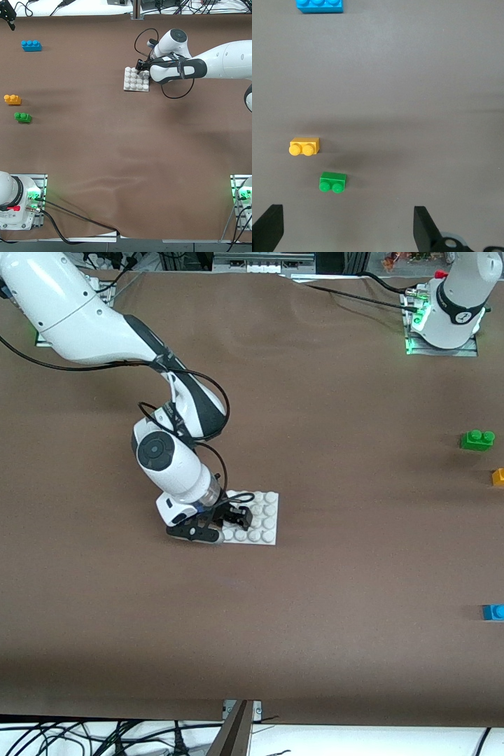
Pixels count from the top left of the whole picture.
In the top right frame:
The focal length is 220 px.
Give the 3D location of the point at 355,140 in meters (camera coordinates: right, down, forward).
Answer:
(-0.058, 0.038, 0.565)

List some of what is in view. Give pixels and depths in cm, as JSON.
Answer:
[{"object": "green brick", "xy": [333, 182], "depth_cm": 53.8}, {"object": "yellow block", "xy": [304, 146], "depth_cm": 51.9}, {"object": "blue brick", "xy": [319, 0], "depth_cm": 44.0}]

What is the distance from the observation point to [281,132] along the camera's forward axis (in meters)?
0.55

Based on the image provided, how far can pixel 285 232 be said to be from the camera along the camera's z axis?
0.64m

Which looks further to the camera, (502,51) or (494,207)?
(494,207)

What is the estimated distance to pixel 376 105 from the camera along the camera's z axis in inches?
21.32

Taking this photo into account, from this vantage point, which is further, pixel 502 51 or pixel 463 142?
pixel 463 142

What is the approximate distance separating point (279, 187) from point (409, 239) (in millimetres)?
407

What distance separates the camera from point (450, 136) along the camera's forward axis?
574 mm

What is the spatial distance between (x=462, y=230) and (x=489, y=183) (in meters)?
0.16

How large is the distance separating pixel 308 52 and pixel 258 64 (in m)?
0.12

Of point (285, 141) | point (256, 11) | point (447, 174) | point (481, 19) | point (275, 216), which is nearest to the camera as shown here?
point (275, 216)

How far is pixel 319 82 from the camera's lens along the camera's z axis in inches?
20.41

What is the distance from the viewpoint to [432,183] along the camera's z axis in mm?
610

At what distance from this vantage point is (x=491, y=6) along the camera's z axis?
19.43 inches

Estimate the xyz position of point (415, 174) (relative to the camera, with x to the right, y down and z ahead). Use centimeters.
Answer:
(10.0, 13.0, 60.0)

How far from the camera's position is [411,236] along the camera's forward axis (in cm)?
65.8

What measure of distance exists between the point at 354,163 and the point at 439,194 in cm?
25.2
